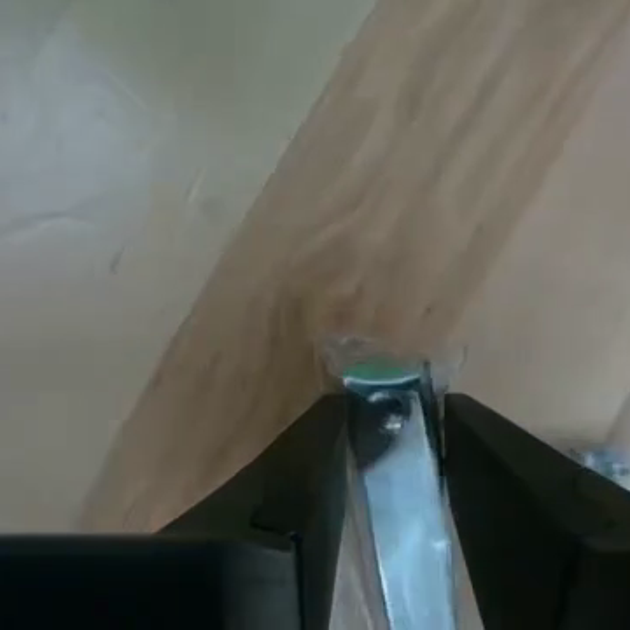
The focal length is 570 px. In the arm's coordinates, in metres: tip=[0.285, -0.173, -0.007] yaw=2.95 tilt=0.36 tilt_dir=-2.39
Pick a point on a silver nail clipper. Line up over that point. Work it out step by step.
Silver nail clipper: pixel (382, 375)
Where the gripper would land: (402, 419)
Error right in the image ≈ -0.005 m
Error up in the image ≈ 0.010 m
Image right, in the arm's axes = (cos(yaw), sin(yaw)) = (cos(2.95), sin(2.95)) = (-0.982, 0.190)
Image up, in the arm's axes = (-sin(yaw), cos(yaw)) = (-0.190, -0.982)
Move = error right * image right + error up * image up = -0.005 * (-0.982, 0.190) + 0.010 * (-0.190, -0.982) = (0.003, -0.011) m
New position = tip + move = (0.285, -0.173) + (0.003, -0.011) = (0.288, -0.184) m
Length of the move = sqrt(0.003^2 + (-0.011)^2) = 0.011 m
Lined up before moving (within 0.02 m)? 0.011 < 0.02, so yes
